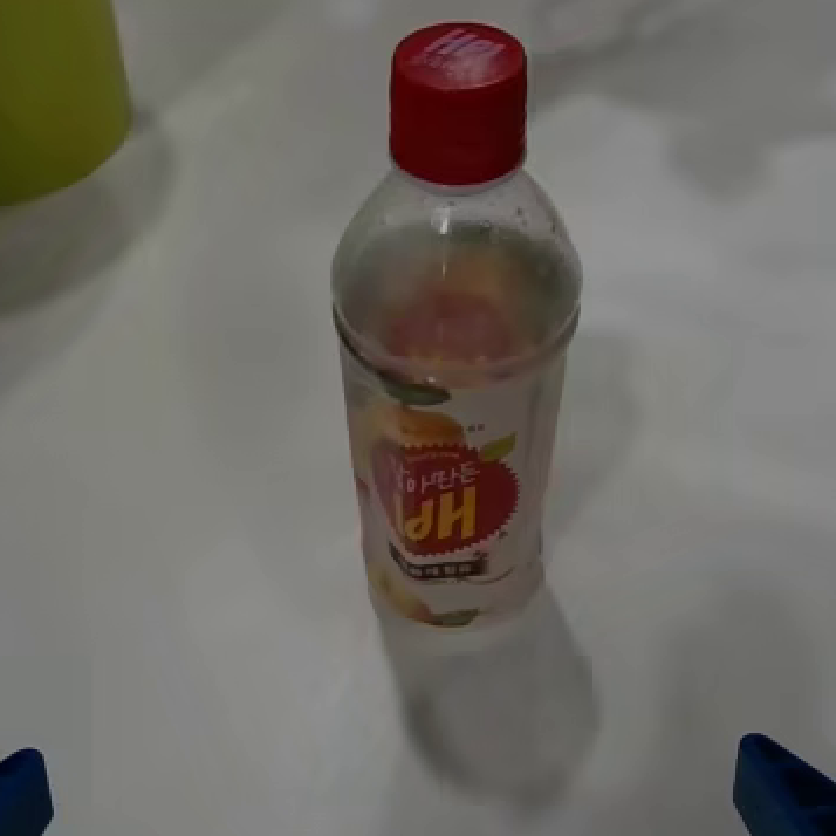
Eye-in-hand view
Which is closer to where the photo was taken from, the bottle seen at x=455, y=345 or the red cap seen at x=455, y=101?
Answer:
the red cap
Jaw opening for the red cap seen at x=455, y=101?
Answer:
2.9 cm
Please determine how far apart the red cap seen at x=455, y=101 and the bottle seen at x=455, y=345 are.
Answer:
5.8 cm
